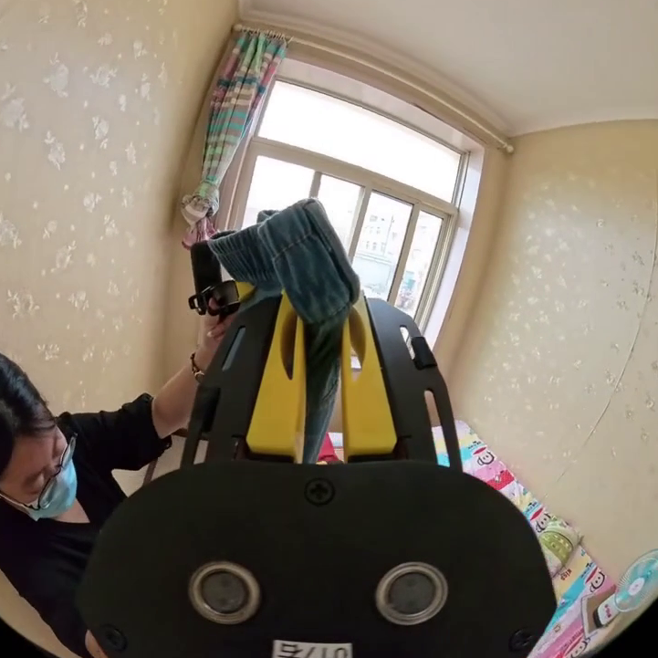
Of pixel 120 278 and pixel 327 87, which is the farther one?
pixel 327 87

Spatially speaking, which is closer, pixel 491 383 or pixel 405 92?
pixel 405 92

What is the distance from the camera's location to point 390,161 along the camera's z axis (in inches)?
69.16

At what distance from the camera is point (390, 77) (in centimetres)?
120.4

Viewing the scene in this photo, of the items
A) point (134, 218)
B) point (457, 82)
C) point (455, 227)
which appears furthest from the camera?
point (455, 227)

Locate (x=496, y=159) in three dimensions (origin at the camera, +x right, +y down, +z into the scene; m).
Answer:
(1.515, -1.445, 1.671)

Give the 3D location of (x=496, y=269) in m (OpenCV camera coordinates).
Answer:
(1.460, -0.474, 1.926)

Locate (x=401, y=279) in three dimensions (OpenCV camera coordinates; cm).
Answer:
(62.4, -41.4, 213.4)

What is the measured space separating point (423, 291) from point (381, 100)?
1669mm

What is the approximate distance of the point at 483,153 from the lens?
1.657 m

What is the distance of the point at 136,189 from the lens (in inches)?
31.23

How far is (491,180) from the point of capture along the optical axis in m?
1.747

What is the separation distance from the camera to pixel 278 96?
54.13 inches

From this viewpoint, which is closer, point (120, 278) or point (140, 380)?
point (120, 278)

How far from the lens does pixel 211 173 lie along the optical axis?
1188 mm

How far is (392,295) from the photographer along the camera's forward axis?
2.148 m

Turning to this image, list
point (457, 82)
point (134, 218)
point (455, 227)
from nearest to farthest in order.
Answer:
point (134, 218)
point (457, 82)
point (455, 227)

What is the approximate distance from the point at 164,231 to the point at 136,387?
3.060 feet

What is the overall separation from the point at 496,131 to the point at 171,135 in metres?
2.498

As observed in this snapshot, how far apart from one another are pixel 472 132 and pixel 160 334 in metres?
2.886

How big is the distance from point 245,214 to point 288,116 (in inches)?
32.57

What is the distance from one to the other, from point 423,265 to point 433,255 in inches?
5.46

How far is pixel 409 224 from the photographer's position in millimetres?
1975
